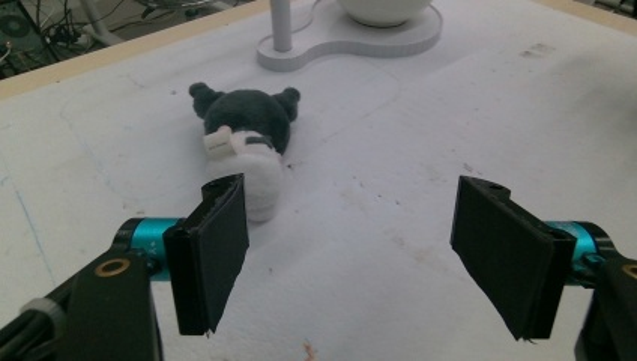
the spot at pixel column 107, row 115 depth: 29.8 centimetres.
the spot at pixel column 188, row 345 distance from lens: 17.7 centimetres.
farther from camera (the spot at pixel column 170, row 29 vs the spot at pixel column 580, row 155): The spot at pixel column 170, row 29.
the spot at pixel column 385, row 262 camera range: 21.2 centimetres.
the spot at pixel column 487, row 280 depth value: 8.6 centimetres.
camera range to the spot at pixel column 353, row 277: 20.5 centimetres.
